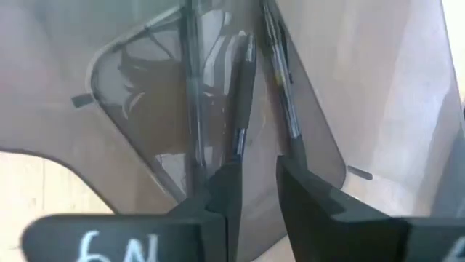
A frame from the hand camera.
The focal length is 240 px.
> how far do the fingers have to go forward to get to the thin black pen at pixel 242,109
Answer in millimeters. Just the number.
56
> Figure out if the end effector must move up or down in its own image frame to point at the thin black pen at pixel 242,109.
up
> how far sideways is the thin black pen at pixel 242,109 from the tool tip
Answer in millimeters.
4 to the left
